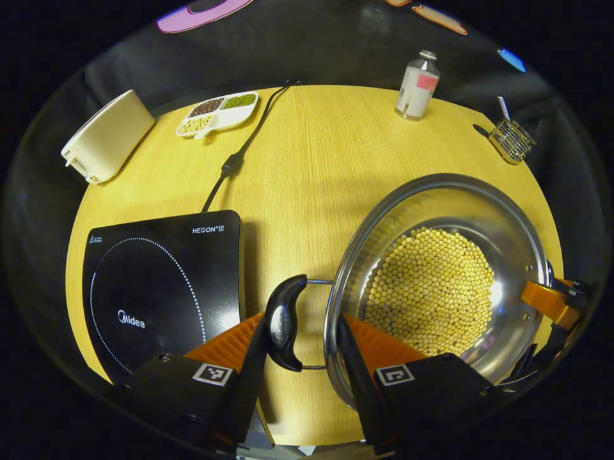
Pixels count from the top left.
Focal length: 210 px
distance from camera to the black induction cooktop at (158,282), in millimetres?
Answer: Estimated at 156 mm.
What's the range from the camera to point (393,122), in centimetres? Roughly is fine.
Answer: 30 cm, roughly.
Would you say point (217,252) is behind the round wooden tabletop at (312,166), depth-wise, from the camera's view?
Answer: No
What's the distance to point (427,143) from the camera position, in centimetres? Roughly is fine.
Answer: Roughly 28 cm.
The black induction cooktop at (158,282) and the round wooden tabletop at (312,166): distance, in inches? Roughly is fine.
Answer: Looks like 9 in.
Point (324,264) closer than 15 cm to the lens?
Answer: No
